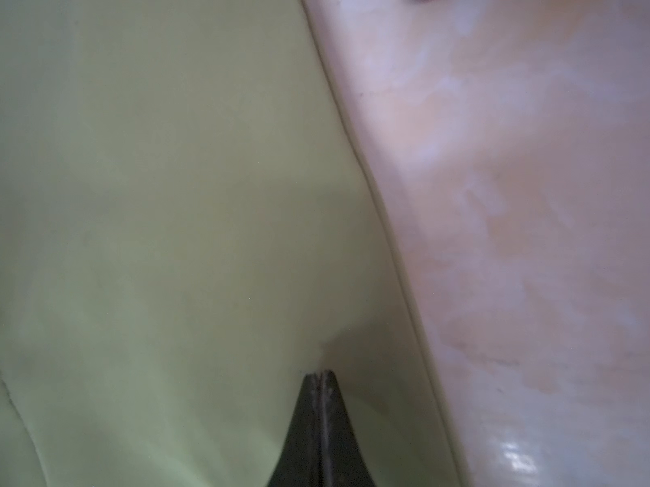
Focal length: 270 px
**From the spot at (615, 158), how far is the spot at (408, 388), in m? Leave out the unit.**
0.091

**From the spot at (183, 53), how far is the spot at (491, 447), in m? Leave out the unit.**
0.176

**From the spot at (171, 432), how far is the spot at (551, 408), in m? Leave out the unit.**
0.136

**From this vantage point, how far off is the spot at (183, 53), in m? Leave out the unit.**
0.109

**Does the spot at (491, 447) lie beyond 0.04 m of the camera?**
yes

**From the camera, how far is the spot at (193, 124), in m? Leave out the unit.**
0.108

